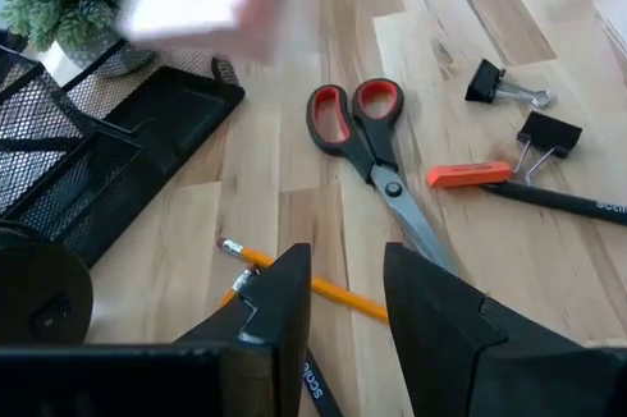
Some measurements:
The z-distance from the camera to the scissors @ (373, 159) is 28.0 centimetres.
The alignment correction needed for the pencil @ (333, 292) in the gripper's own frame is 0.2 centimetres to the left and 7.9 centimetres down.
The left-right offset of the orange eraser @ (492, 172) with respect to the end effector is 9.5 centimetres to the right.
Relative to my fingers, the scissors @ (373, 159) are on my right.
